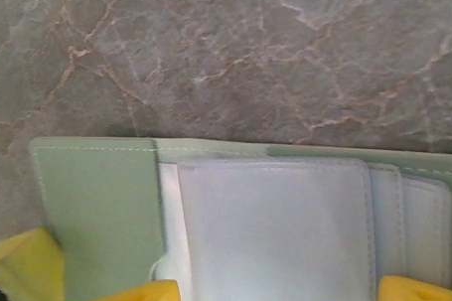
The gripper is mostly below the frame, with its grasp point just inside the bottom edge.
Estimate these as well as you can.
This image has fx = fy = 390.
delta to the pale credit card at (272, 251) (gripper frame): left: 0.1 centimetres, up: 0.2 centimetres, forward: 1.3 centimetres
